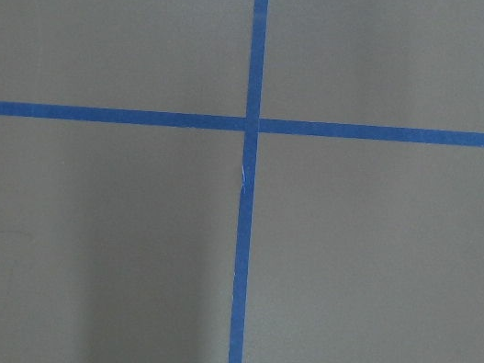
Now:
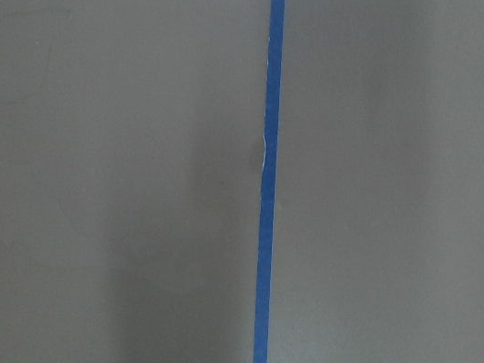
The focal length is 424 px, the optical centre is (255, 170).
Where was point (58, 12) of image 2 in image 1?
[22, 234]
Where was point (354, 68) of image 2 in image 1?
[318, 302]
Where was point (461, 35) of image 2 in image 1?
[420, 275]
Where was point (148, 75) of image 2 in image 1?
[114, 301]
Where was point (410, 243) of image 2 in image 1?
out of view
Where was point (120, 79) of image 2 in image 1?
[85, 304]
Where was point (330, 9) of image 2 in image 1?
[295, 244]
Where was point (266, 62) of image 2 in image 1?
[232, 294]
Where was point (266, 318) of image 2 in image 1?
out of view
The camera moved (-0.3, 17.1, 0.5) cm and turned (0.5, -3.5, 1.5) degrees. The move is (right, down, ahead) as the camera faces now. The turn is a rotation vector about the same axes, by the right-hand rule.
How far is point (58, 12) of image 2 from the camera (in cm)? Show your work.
In image 1: (22, 234)
Lens distortion: small
With the camera's turn undone = (22, 234) rotated by (-0.5, 3.5, -1.5) degrees = (56, 241)
Shift in y = 241 - 12 = 229 px
Pixels from centre = 241 - 170 = 71 px
Depth = (focal length * move down - pixels from centre * move ahead) / shift = (424 * 17.1 - 71 * 0.5) / 229 = (7250.4 - 35.5) / 229 = 7214.9 / 229 = 31.5 cm
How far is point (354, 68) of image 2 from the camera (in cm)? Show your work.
In image 1: (318, 302)
Lens distortion: small
With the camera's turn undone = (318, 302) rotated by (-0.5, 3.5, -1.5) degrees = (349, 306)
Shift in y = 306 - 68 = 238 px
Pixels from centre = 306 - 170 = 136 px
Depth = (focal length * move down - pixels from centre * move ahead) / shift = (424 * 17.1 - 136 * 0.5) / 238 = (7250.4 - 68) / 238 = 7182.4 / 238 = 30.2 cm
